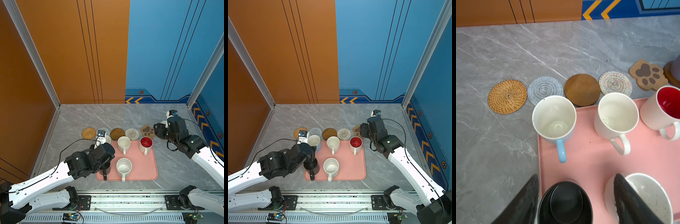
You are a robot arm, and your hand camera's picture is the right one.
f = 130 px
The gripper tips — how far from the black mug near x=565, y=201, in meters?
0.214 m
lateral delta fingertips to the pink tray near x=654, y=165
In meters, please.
0.194 m to the right
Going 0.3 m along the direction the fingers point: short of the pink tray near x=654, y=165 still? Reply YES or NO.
NO
